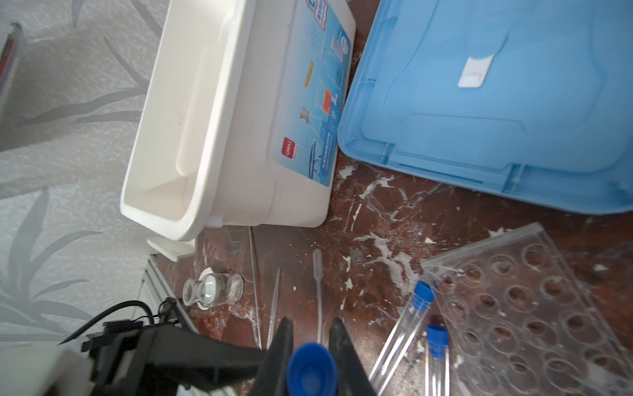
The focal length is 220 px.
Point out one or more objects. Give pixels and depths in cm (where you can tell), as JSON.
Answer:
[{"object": "white round dish", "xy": [204, 273]}, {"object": "small clear jar", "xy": [219, 290]}, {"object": "clear perforated rack", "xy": [531, 308]}, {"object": "pipette", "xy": [318, 285], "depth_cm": 27.0}]

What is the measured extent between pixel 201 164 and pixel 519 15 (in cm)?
28.2

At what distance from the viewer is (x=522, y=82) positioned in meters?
0.180

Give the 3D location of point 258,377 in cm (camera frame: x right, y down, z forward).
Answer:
(-1.4, 4.8, 6.4)

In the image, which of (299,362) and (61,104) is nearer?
(299,362)

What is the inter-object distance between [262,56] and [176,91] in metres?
0.214

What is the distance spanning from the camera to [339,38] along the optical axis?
0.878ft

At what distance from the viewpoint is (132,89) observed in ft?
1.912

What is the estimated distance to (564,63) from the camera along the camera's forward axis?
6.54 inches

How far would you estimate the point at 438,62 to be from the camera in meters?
0.225

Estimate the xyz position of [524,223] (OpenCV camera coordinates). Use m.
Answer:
(0.164, 0.017, 0.168)

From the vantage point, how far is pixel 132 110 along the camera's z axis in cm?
59.1

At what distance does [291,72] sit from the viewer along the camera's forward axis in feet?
0.675

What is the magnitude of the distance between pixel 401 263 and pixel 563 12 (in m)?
0.225

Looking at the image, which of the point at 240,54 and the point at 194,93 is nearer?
the point at 240,54

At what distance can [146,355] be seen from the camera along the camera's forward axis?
0.411ft

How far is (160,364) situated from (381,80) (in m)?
0.309

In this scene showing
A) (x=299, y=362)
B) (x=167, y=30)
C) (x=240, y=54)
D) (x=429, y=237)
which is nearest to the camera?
(x=299, y=362)
